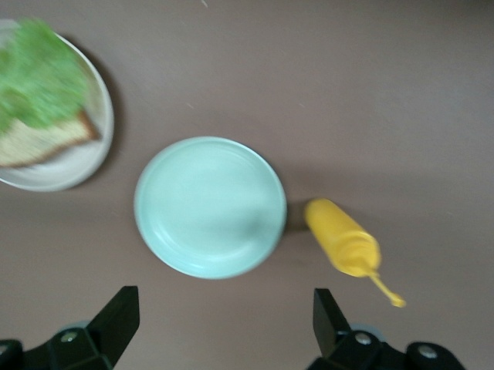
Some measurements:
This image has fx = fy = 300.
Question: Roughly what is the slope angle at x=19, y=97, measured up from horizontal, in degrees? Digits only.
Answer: 19

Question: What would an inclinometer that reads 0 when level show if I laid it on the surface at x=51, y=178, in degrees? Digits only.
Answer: 33

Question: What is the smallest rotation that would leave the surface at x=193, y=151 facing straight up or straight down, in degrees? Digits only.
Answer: 20

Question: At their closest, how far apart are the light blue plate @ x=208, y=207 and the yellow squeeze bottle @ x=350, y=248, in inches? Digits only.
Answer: 1.0

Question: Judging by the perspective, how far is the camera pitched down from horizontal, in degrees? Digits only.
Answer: 77

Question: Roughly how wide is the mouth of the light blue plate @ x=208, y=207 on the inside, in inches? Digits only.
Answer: 7.5

